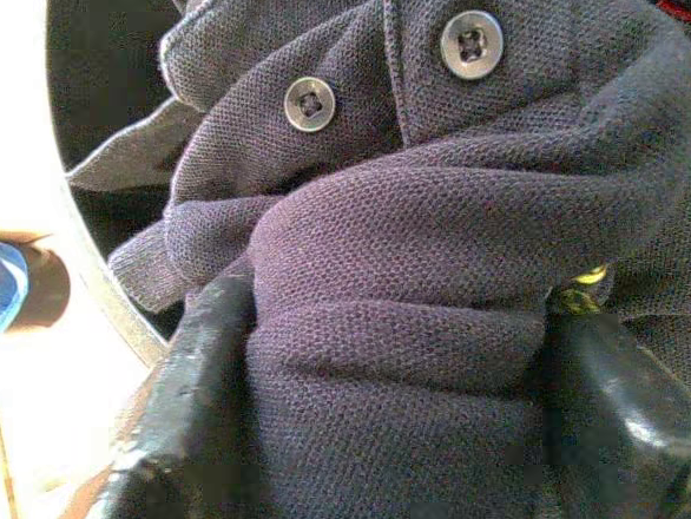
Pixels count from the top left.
Prompt: How far is the dark shirt @ (x=428, y=269) from me, looking through this camera? Answer in centimeters. A rough figure will do.
Response: 7 centimeters

Prompt: What's the depth of the surface at (x=517, y=301) in this frame? Answer in centimeters. A rough figure will do.
Response: 7 centimeters

Prompt: I need to know: is the surface at (x=264, y=415) nearer the camera than the surface at (x=153, y=120) is? (yes/no)
Response: Yes

Prompt: Which is nearest the camera out of the surface at (x=532, y=19) and the surface at (x=690, y=296)?
Response: The surface at (x=532, y=19)

Prompt: Estimate how far from the lens the surface at (x=493, y=345) is. Answer in centimeters. A rough figure will do.
Response: 7 centimeters

Prompt: So how far away from us is the surface at (x=541, y=363) in this picture? Answer in centimeters. A rough figure will do.
Response: 8 centimeters

